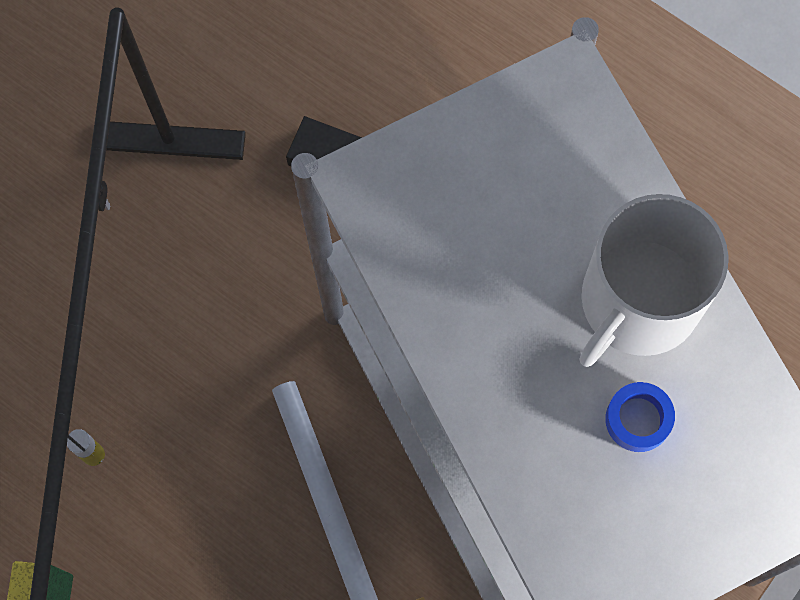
Distance from the battery located at (89, 445) to the mug located at (652, 276)?
(1) 1.15 metres (2) 0.53 metres (3) 0.11 metres (4) 0.24 metres
Answer: (2)
which one is more distant the point at (357, 324) or the mug located at (652, 276)
(1) the point at (357, 324) (2) the mug located at (652, 276)
Answer: (1)
Checking: how far is the point at (400, 426) from my camera right now?
(1) 6.68 metres (2) 1.63 metres (3) 3.30 metres (4) 0.81 metres
Answer: (2)
